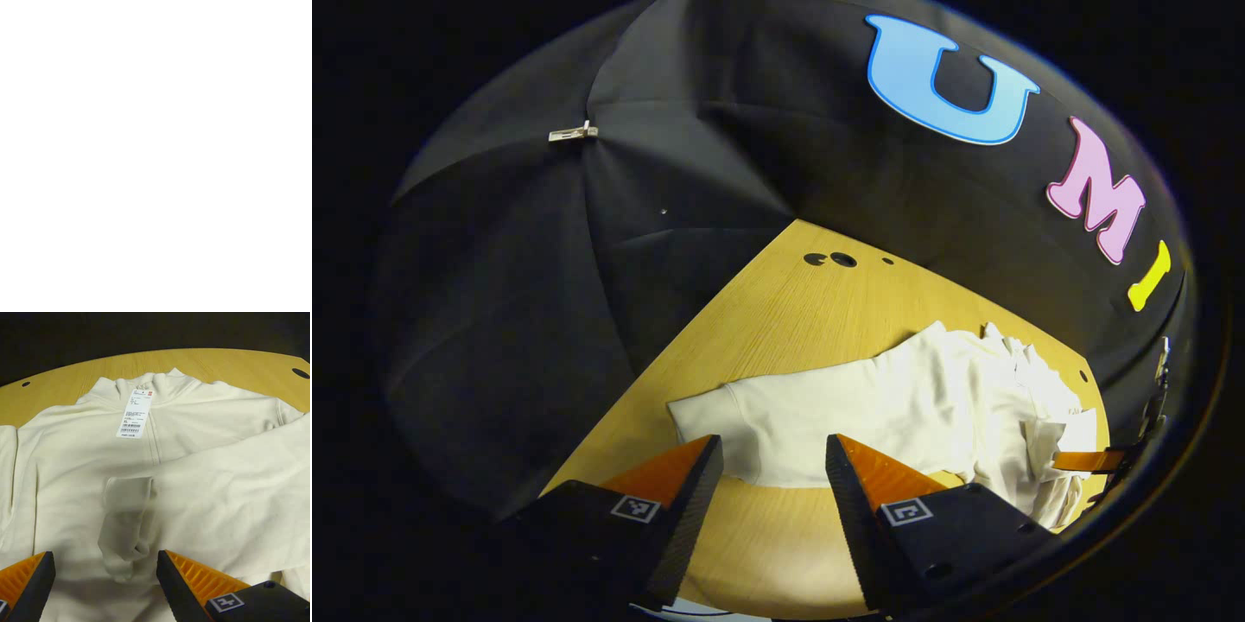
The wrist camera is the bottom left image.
### Estimate the extra distance from the camera to the tag located at (134, 414) compared with the spot at (49, 531).
10.5 cm.

### Depth comparison between the spot at (262, 399) and the spot at (243, 371): which is farther?
The spot at (243, 371).

### Camera distance of the spot at (41, 369)?
45.5 cm.

### Could you tell me how far apart the tag located at (134, 414) and the spot at (60, 390) really are?
22.0 cm.

### What depth would a depth sensor at the camera report for the spot at (0, 501)?
21.6 cm.

### Determine the additional camera distance of the spot at (60, 390) over the spot at (166, 442).
12.2 cm.

